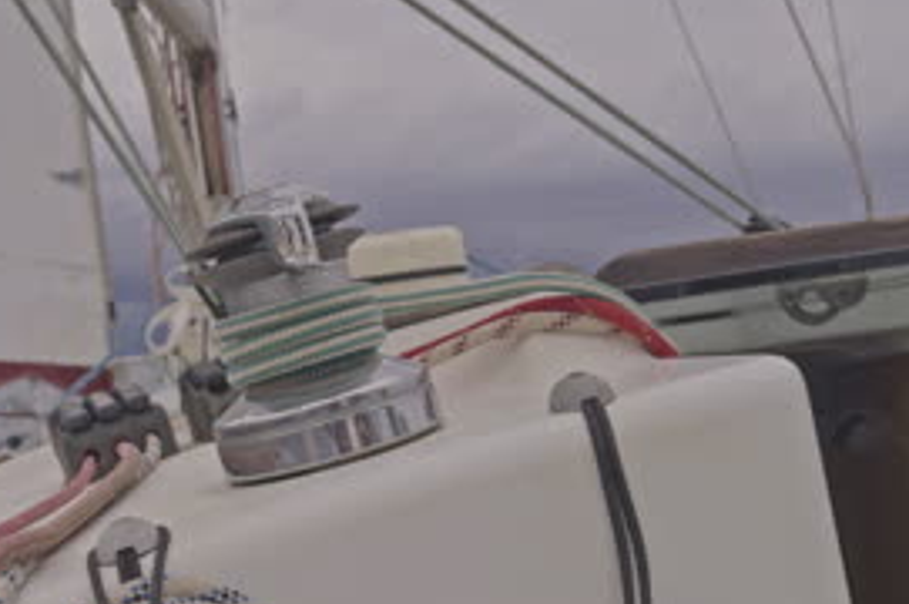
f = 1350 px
Operator: How far does the chrome winch drum lie from the point of view of this shot? I need it in millimetres.
Robot: 780
Operator: So how far away from us is the spot at pixel <568, 555> in this picture? I need it in millimetres.
Robot: 685
Operator: distance from camera to the spot at pixel <598, 478>? I need it in millimetres.
Robot: 687
Operator: So how far is the spot at pixel <259, 592> from the chrome winch drum near <320, 384>? I need it in millimetres.
Robot: 163
Operator: Depth reading at the spot at pixel <259, 592>? I need it in millimetres.
Robot: 656
Operator: camera to the spot at pixel <548, 454> distance pls
I need it in millimetres.
Robot: 684
